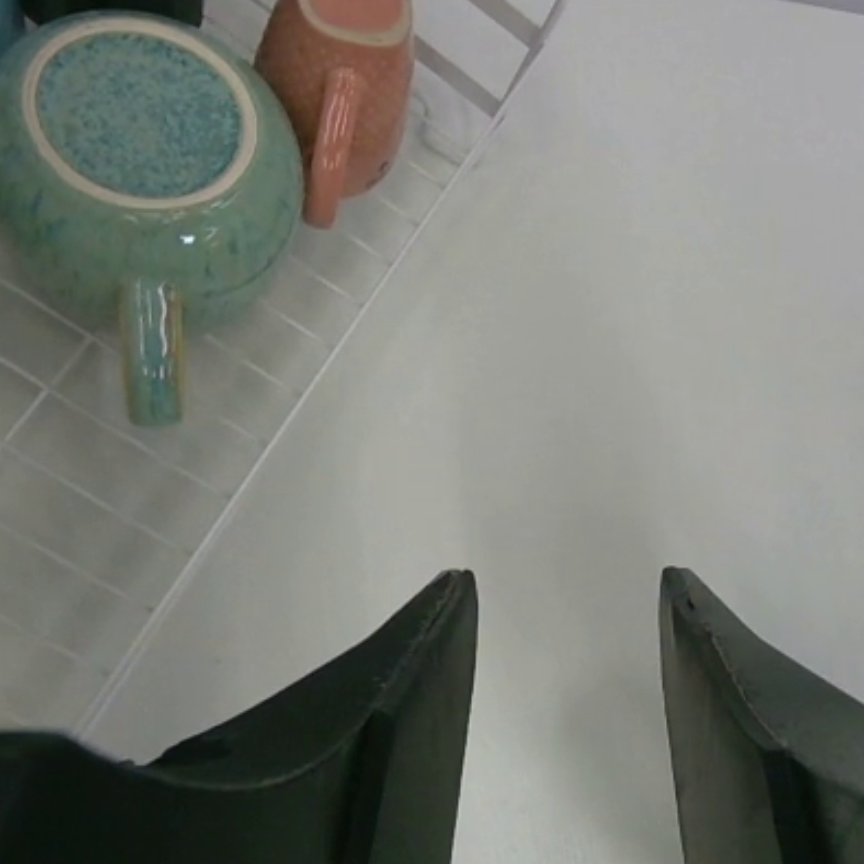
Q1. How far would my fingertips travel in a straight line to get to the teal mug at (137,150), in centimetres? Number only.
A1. 23

